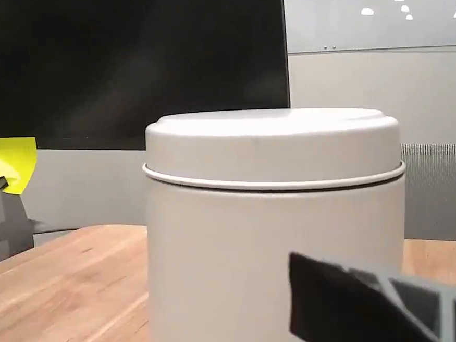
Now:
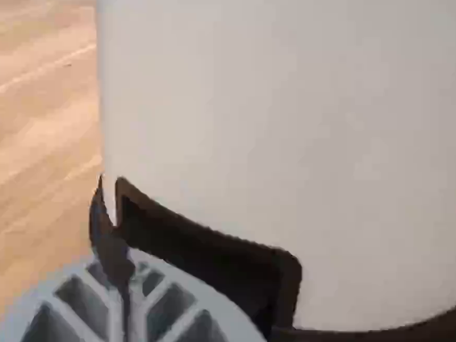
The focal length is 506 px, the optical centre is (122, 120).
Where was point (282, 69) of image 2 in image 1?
out of view
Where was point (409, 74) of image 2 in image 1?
out of view
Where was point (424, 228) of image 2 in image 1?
out of view
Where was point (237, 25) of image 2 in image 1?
out of view
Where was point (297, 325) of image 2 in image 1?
out of view
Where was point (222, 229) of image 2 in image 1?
out of view
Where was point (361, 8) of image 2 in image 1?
out of view
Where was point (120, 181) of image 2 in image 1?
out of view
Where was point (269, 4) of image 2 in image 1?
out of view
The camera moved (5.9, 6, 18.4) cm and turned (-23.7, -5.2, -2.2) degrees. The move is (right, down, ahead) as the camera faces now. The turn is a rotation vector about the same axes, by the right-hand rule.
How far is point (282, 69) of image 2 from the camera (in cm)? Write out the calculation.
Match in image 1: out of view, so can't triangulate
Estimated depth ≈ 12.2 cm
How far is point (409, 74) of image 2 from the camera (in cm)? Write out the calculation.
Match in image 1: out of view, so can't triangulate
Estimated depth ≈ 11.4 cm
